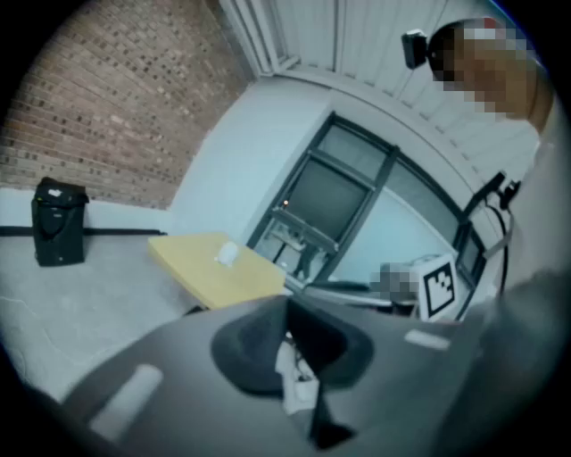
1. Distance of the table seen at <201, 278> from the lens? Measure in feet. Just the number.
1.6
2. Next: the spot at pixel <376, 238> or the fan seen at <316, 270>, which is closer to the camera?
Not visible.
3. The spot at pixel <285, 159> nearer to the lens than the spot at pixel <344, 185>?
Yep.
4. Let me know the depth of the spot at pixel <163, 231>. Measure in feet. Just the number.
4.9
